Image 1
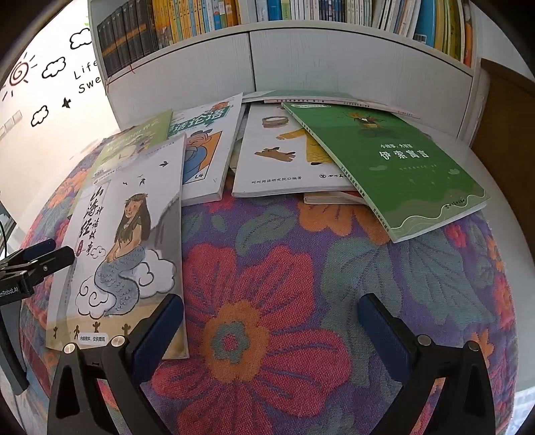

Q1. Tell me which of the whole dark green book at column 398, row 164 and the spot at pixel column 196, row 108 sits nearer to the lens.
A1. The whole dark green book at column 398, row 164 is in front.

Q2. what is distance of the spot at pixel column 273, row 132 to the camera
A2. It's 19.9 cm away.

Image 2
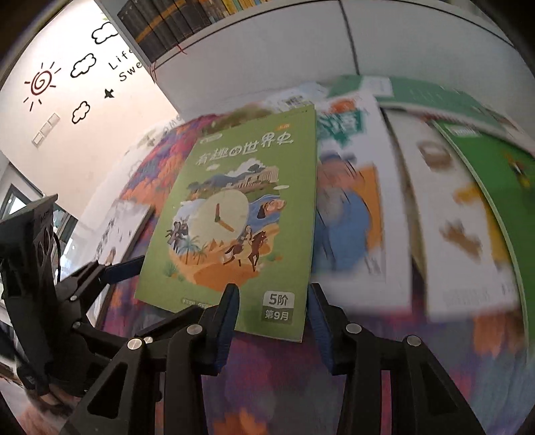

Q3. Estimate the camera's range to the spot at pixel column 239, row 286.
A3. Roughly 13.5 cm from the viewpoint.

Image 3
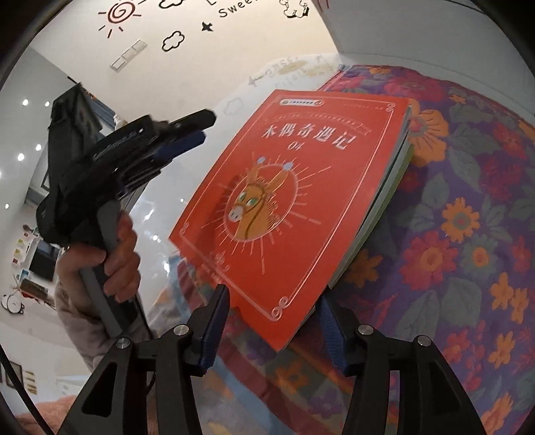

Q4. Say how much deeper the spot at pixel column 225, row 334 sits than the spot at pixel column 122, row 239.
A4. By about 4.6 cm.

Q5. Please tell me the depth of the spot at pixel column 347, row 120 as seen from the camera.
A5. Estimated at 14.6 cm.

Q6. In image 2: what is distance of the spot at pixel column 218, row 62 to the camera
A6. Maybe 30.7 cm.

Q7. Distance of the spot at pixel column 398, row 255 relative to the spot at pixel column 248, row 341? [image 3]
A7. ~14.8 cm

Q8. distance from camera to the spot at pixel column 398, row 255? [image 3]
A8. Its depth is about 13.8 cm.

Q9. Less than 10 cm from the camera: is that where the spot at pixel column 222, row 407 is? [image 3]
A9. nope

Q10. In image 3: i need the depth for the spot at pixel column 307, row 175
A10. About 14.5 cm from the camera.

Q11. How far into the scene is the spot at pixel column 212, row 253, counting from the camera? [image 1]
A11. Estimated at 13.2 cm.

